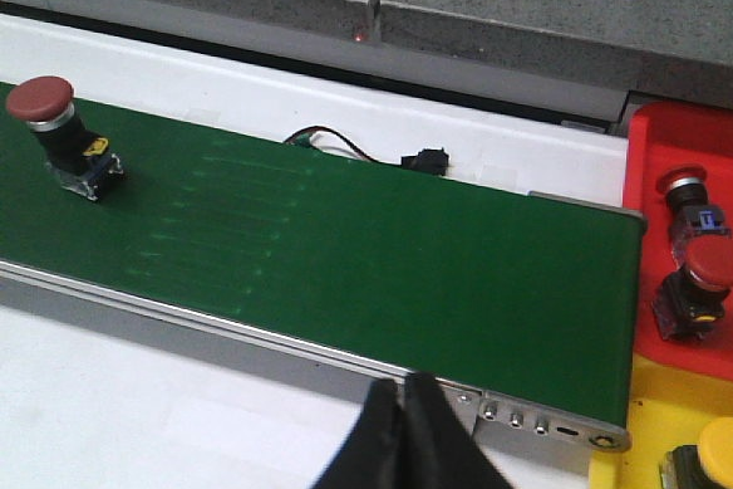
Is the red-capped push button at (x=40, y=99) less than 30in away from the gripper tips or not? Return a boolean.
true
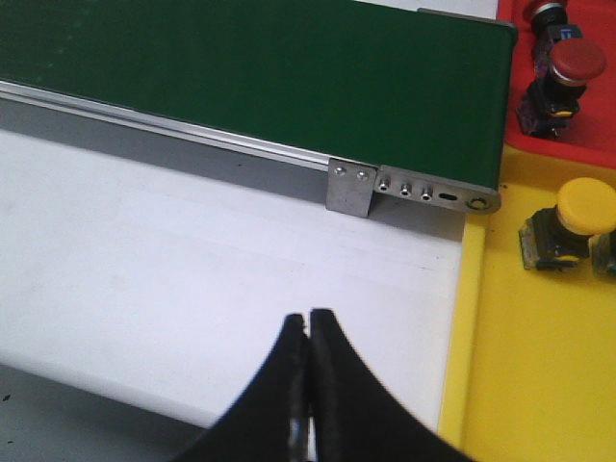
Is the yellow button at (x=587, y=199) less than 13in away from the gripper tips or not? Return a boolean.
true
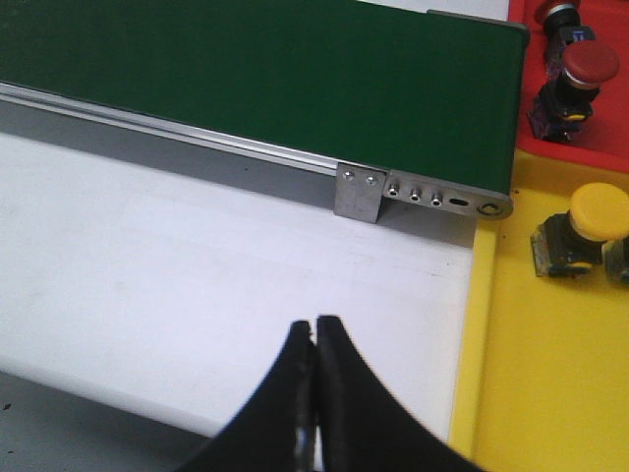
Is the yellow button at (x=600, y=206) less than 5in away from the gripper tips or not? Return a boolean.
false
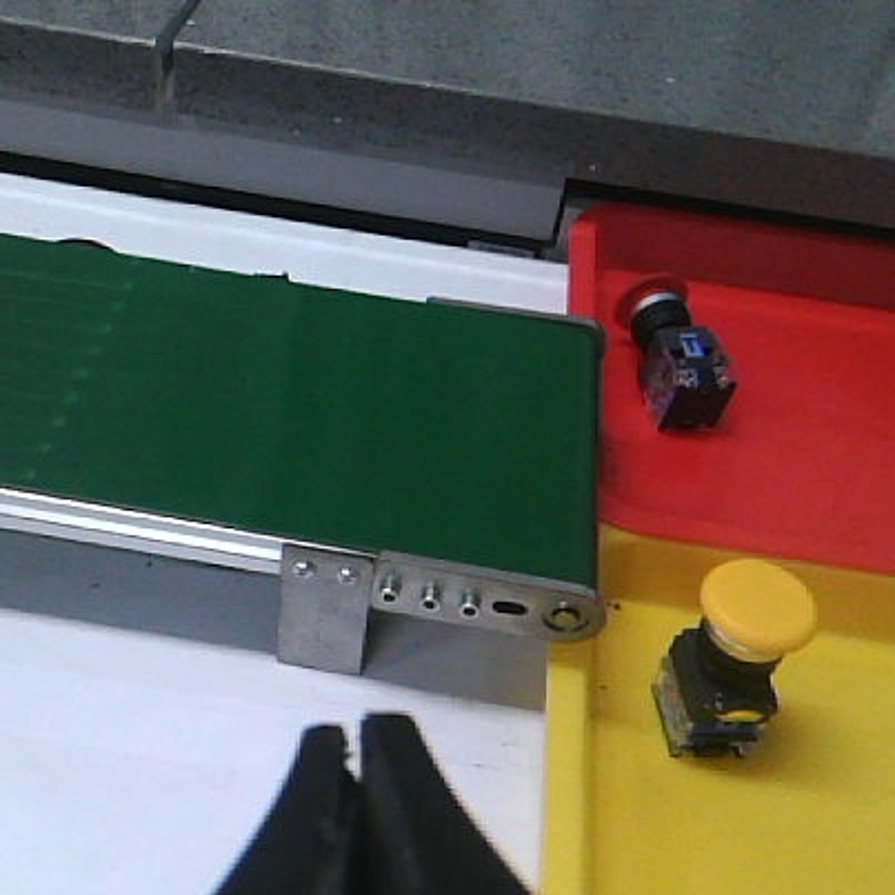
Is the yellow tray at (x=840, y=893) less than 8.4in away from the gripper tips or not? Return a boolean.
false
